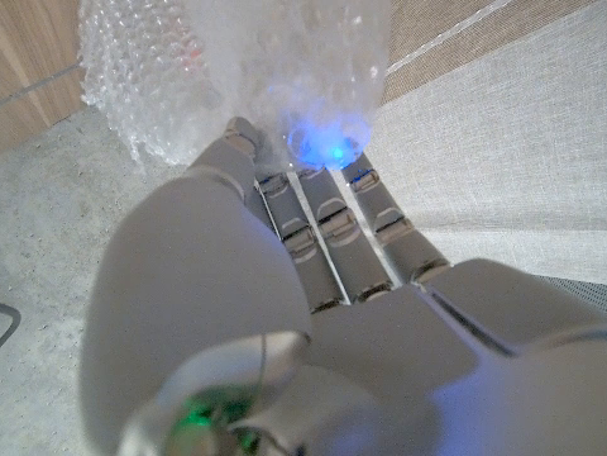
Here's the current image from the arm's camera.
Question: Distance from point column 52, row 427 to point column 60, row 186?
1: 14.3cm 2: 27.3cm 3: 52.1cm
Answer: 3

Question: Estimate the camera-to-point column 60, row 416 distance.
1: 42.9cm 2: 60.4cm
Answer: 2

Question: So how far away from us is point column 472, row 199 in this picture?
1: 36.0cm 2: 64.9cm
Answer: 2

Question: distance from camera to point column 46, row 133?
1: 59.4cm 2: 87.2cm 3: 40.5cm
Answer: 1

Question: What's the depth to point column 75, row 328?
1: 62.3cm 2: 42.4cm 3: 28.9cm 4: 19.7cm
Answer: 1

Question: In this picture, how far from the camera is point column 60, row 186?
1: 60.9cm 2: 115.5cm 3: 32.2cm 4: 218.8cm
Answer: 1

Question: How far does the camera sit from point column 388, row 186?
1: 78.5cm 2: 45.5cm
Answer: 1

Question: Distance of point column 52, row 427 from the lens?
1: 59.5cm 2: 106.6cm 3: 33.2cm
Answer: 1

